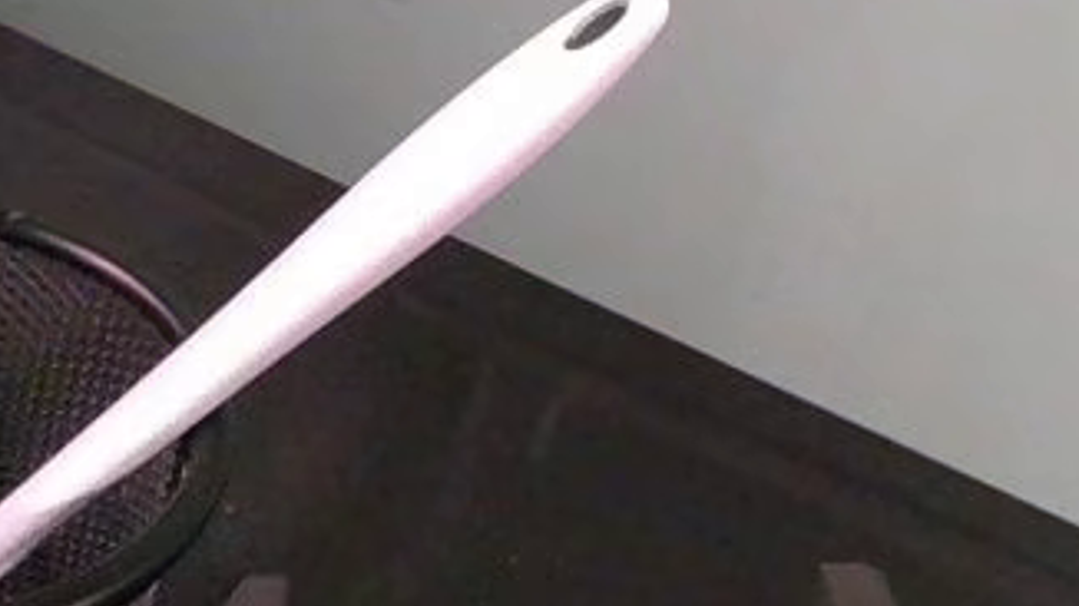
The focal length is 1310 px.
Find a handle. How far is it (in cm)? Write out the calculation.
Position in the image: (501, 127)
Edges: (275, 260), (325, 321)
Span in pixels = √((325 − 275)² + (321 − 260)²) = 79 px
Actual span ≈ 1.0 cm
Depth = focal length × actual span / span in pixels = 1310 × 1.0 / 79 = 16.6 cm
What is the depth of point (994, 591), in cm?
36.1
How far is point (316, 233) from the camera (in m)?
0.17
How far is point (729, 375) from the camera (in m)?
0.41
